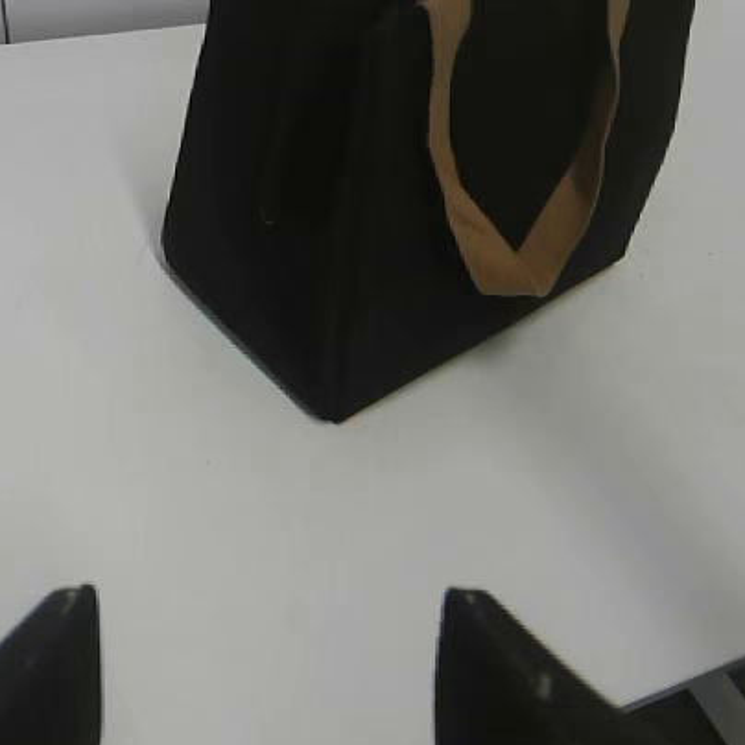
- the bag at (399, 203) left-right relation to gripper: right
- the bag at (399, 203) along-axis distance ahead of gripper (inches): 11.9
